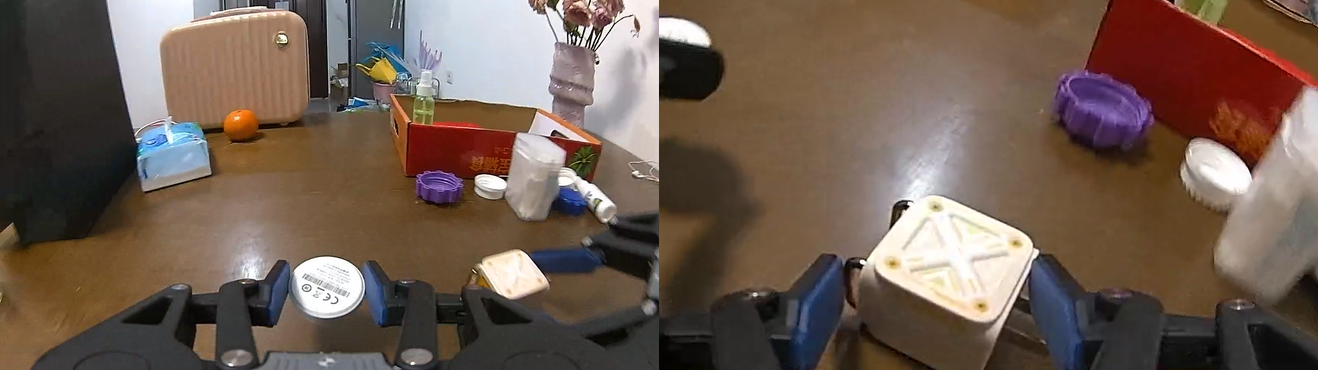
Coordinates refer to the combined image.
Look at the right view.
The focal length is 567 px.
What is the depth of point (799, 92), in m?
0.27
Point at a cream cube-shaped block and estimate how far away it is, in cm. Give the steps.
Position in the image: (948, 293)
Edge pixels: (872, 253), (1009, 315)
Size in the image = sqrt((1009 - 872)^2 + (315 - 253)^2) = 150 px
Physical size ≈ 3.8 cm
Depth = focal length * physical size / size in the image = 567 * 3.8 / 150 = 14.4 cm
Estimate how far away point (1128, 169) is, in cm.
28.4
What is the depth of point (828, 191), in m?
0.22
